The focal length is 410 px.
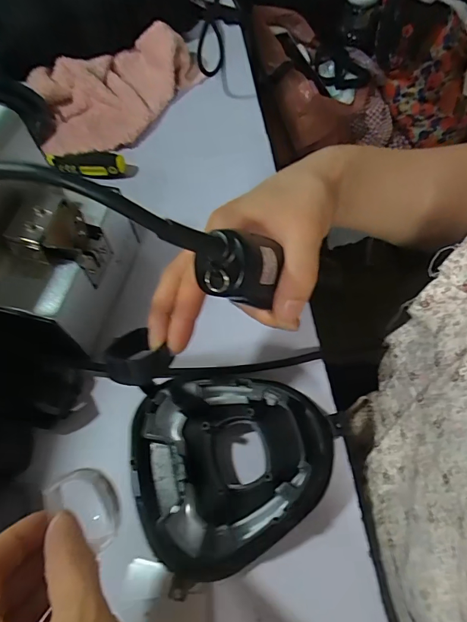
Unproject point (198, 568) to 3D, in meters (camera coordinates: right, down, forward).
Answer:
(-0.023, 0.169, 0.269)

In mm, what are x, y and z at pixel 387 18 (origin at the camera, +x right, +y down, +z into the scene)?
(305, -578, 809)

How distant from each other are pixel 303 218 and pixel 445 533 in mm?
195

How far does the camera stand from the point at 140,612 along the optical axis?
10.30 inches

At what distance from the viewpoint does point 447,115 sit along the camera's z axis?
0.841m

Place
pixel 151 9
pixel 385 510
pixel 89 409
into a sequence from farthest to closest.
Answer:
pixel 151 9
pixel 89 409
pixel 385 510

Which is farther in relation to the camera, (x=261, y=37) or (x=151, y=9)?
(x=261, y=37)

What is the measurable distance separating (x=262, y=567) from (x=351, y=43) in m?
0.982

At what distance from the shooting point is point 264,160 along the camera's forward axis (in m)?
0.499

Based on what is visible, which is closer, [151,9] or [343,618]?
[343,618]

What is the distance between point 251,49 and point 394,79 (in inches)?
13.07

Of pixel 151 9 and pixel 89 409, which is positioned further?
pixel 151 9

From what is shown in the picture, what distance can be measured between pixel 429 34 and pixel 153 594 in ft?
3.022

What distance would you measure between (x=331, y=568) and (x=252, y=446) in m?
0.096

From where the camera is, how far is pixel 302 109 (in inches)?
29.13

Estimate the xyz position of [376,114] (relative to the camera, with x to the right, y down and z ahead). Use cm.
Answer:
(28.4, -39.2, 81.4)

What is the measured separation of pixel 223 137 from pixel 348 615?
0.473 m

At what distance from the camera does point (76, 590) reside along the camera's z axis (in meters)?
0.175

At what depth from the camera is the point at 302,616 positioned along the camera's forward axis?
0.878 feet

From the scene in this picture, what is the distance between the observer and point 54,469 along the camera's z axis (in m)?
0.315

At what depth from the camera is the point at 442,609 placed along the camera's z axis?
0.749 feet

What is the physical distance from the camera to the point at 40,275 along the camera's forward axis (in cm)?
30.0

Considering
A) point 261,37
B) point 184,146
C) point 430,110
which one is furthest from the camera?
point 430,110
